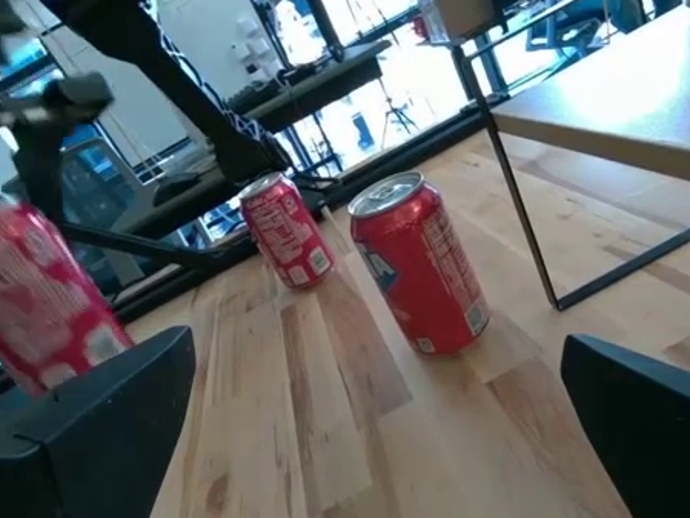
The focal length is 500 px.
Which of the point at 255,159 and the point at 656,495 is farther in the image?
the point at 255,159

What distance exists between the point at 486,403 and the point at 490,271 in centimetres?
14.8

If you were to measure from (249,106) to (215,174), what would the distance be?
0.172 metres

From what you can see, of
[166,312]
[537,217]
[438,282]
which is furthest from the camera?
[166,312]

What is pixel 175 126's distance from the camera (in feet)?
10.661

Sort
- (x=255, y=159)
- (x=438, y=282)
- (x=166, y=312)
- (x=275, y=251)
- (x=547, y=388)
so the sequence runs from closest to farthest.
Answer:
1. (x=547, y=388)
2. (x=438, y=282)
3. (x=275, y=251)
4. (x=255, y=159)
5. (x=166, y=312)

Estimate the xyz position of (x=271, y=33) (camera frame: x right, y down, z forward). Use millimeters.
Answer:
(-442, -1351, 3013)

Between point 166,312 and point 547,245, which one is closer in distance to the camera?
point 547,245

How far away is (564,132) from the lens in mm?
224

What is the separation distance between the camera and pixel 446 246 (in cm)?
32.7

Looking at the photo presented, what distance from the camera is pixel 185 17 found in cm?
293.1

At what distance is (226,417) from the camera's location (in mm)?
425

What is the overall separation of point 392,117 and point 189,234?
254.8 centimetres

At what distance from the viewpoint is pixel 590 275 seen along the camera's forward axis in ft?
1.191

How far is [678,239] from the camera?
1.153 feet

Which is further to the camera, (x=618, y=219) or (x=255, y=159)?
(x=255, y=159)

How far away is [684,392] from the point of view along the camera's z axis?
0.078 metres

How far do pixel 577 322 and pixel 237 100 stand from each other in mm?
1003

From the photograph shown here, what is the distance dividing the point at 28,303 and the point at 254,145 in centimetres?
43.1

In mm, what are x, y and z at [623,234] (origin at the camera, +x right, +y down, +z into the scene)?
(214, -19, 385)

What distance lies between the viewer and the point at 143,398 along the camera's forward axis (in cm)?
8.2

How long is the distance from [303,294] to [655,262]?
34.1cm

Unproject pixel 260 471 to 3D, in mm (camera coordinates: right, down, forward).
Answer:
(-59, 149, 348)
